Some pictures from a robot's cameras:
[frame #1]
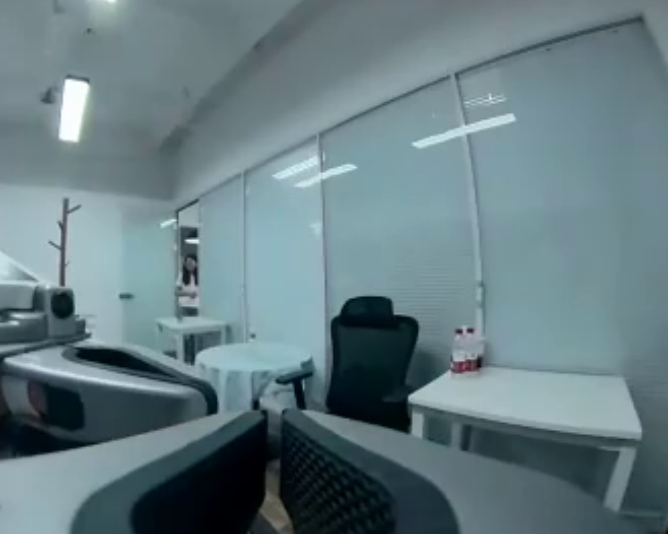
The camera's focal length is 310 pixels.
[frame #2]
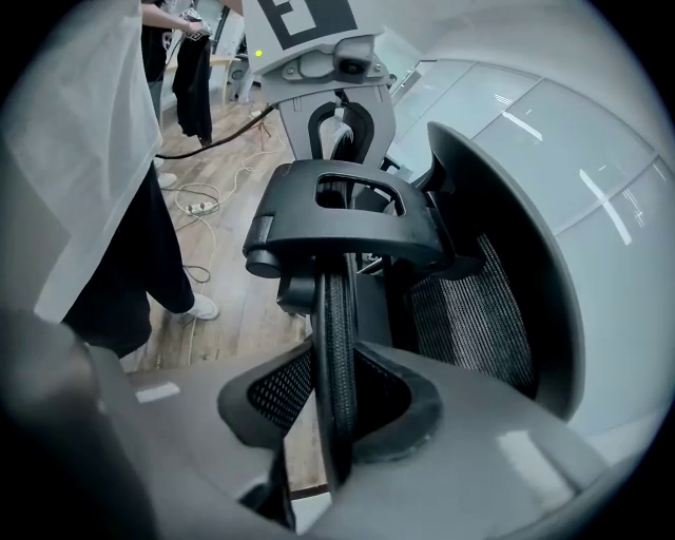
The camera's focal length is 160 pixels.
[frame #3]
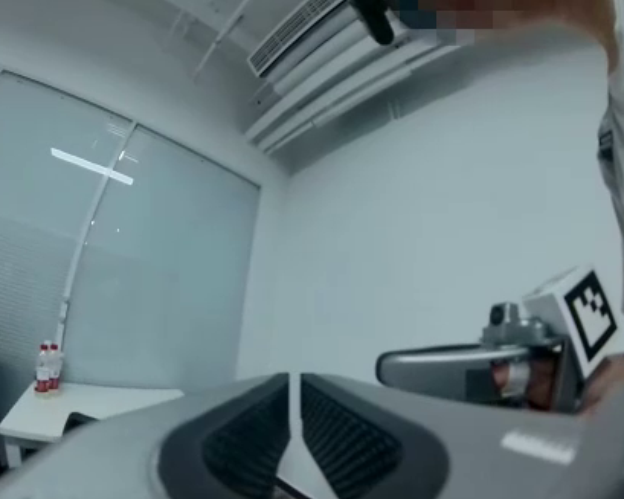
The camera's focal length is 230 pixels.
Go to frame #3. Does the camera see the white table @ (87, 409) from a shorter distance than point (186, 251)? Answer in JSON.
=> {"answer": true}
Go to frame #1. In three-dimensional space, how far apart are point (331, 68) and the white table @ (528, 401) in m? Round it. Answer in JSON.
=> {"answer_m": 2.3}
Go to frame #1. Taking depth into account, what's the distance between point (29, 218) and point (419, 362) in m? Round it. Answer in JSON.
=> {"answer_m": 4.3}
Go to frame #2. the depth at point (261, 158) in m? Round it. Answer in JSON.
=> {"answer_m": 1.3}
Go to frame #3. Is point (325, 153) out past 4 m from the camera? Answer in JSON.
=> {"answer": false}
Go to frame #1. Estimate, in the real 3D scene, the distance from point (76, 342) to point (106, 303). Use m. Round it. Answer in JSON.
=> {"answer_m": 4.1}
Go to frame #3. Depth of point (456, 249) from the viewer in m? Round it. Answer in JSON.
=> {"answer_m": 1.0}
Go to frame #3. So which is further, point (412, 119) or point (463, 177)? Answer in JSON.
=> {"answer": "point (412, 119)"}
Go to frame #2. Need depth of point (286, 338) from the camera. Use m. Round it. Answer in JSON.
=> {"answer_m": 0.8}
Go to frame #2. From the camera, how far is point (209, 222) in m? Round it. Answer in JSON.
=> {"answer_m": 0.8}
